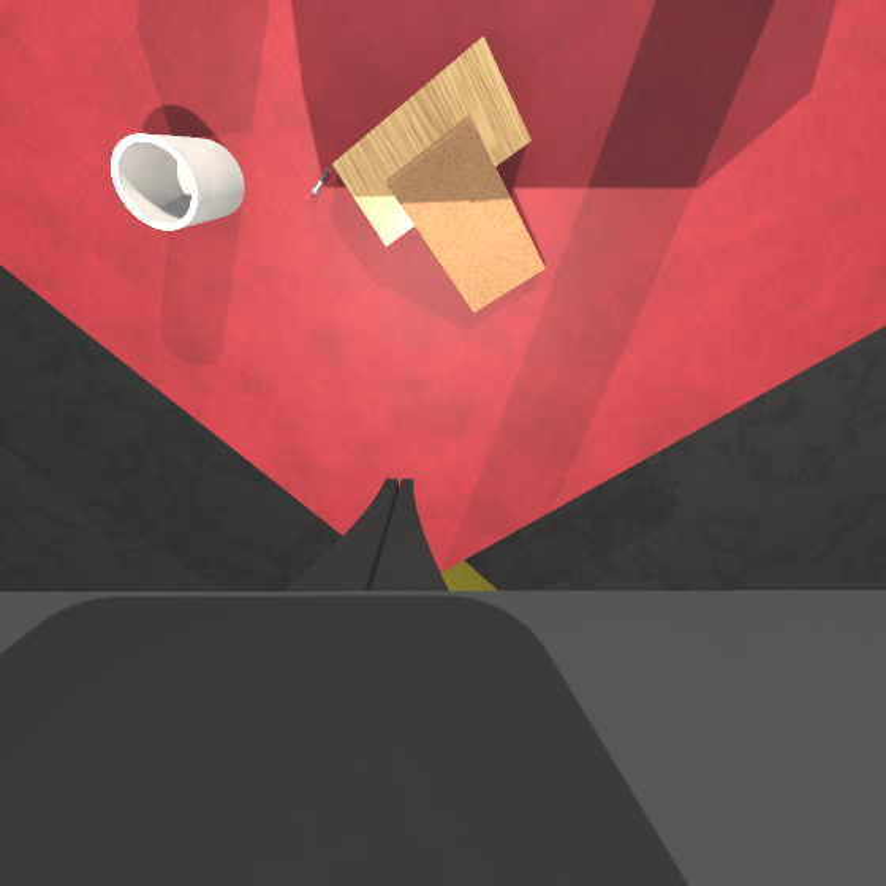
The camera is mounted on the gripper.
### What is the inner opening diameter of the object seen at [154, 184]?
4.5cm

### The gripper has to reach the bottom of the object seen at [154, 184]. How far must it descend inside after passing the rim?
6.7cm

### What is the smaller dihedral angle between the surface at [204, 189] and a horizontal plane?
89 degrees

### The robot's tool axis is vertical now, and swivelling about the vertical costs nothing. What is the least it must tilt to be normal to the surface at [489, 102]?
0 degrees

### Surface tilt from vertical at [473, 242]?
74 degrees

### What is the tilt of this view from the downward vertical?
33 degrees

